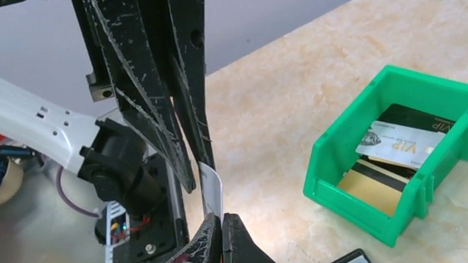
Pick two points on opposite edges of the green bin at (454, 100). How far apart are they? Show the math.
True span ≈ 18.4 cm
Opposite edges: (342, 216), (447, 80)
Span in pixels = sqrt((447 - 342)^2 + (216 - 80)^2) = 172 px
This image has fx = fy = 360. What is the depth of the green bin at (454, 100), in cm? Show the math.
Distance = focal length * true span / span in pixels = 360 * 18.4 / 172 = 38.5 cm
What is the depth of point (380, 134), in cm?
43.0
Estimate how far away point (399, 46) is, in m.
0.557
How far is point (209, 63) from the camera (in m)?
0.761
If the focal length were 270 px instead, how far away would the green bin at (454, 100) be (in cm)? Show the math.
Distance = focal length * true span / span in pixels = 270 * 18.4 / 172 = 28.9 cm
